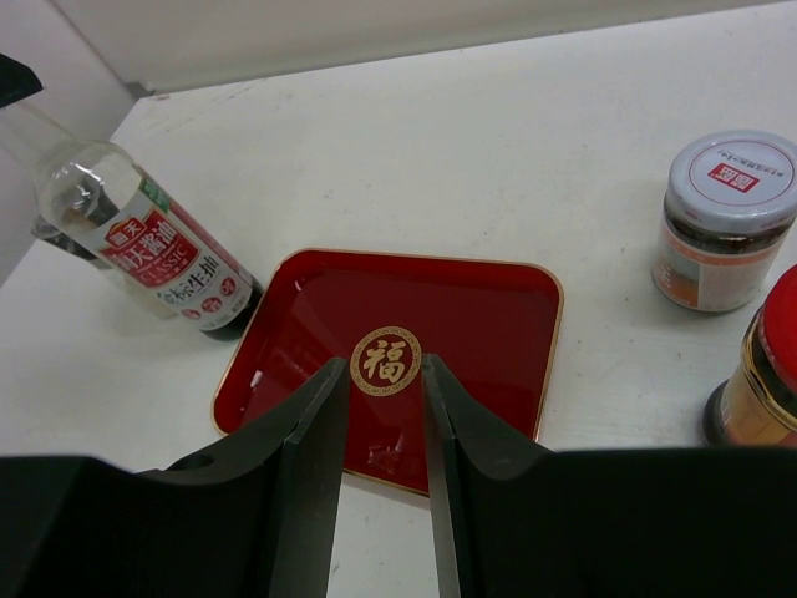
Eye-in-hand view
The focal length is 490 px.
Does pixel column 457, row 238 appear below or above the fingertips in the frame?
Above

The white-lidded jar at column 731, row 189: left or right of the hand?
Right

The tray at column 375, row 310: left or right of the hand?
Left

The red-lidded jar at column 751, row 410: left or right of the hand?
Right

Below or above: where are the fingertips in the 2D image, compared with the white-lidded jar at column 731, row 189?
Below

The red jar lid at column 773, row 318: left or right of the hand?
Right

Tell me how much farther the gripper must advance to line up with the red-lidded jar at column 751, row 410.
10 millimeters

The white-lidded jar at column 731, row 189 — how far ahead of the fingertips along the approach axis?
113 millimeters

